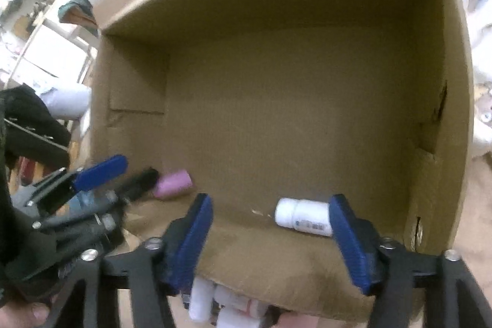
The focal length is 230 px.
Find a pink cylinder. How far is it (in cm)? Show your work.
Location: (172, 182)
Edges: (168, 173), (175, 196)
Apparent span = sqrt((175 - 168)**2 + (196 - 173)**2) = 24 px
Actual span ~ 2.5 cm
Distance from the camera = focal length * actual span / apparent span = 230 * 2.5 / 24 = 24.0 cm
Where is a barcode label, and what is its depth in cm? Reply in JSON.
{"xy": [315, 225], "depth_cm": 16.3}
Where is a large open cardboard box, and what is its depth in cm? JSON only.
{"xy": [458, 66], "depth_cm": 6.7}
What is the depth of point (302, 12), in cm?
14.9
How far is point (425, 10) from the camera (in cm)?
9.9
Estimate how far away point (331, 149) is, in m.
0.18
